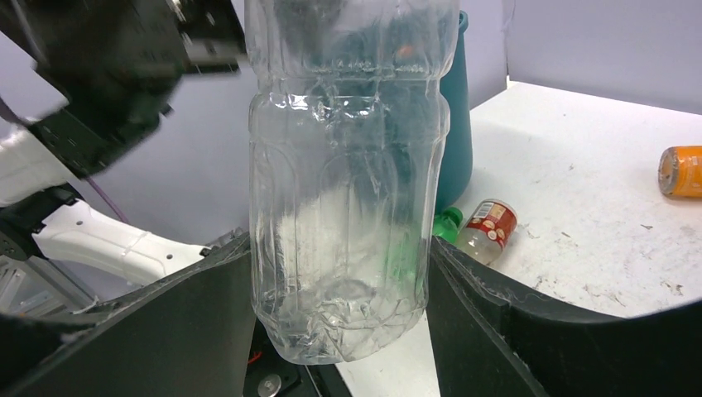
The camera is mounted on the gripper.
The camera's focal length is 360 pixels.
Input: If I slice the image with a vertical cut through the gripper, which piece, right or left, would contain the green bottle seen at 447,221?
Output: Right.
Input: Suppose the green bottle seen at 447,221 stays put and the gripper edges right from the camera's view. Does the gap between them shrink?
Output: Yes.
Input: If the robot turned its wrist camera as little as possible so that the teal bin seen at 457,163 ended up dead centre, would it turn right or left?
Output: Right.
